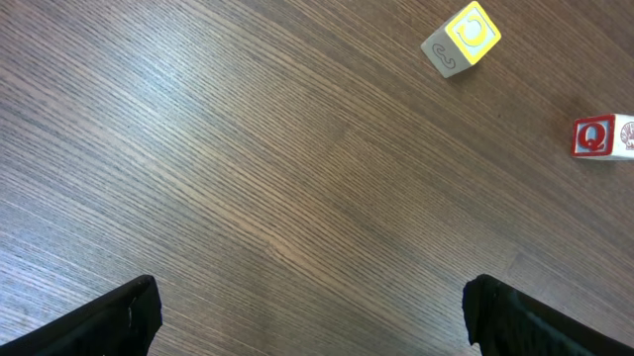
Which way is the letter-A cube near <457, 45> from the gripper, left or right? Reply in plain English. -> Relative to my fingers, the letter-A cube near <457, 45> is on my right.
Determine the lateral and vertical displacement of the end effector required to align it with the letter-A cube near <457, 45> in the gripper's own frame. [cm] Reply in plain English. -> The sideways and vertical offset from the gripper's axis to the letter-A cube near <457, 45> is 8.7 cm to the right and 5.9 cm up.
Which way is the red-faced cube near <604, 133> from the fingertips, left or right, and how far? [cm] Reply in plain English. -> The left/right displacement of the red-faced cube near <604, 133> relative to the tool tip is 20.5 cm to the right.
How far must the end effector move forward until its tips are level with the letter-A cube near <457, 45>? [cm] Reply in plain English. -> For the fingertips to be even with the letter-A cube near <457, 45>, the arm must advance 14.4 cm.
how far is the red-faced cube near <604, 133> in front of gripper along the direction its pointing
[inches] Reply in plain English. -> In the pointing direction, the distance still to close between the jaws and the red-faced cube near <604, 133> is 5.9 in.
